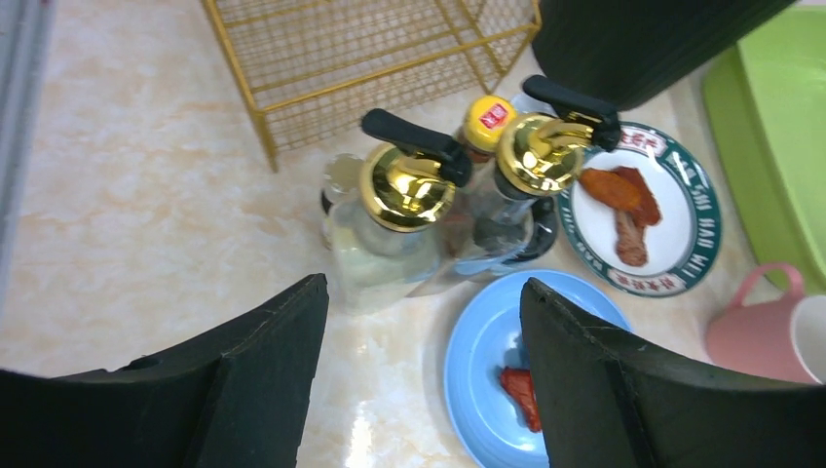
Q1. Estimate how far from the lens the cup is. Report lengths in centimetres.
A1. 37.6

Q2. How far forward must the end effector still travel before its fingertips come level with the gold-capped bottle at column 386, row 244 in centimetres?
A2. 3.7

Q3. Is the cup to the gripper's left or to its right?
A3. right

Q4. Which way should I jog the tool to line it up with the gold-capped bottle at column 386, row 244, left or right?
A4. left

